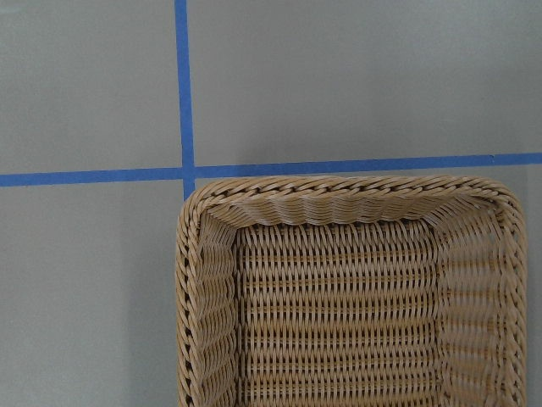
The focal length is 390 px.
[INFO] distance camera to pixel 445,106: 34.8 cm
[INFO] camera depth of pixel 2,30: 32.8 cm
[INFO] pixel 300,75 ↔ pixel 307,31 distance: 3.9 cm
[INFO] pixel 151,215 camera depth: 33.4 cm
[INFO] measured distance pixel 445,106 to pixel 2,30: 38.6 cm
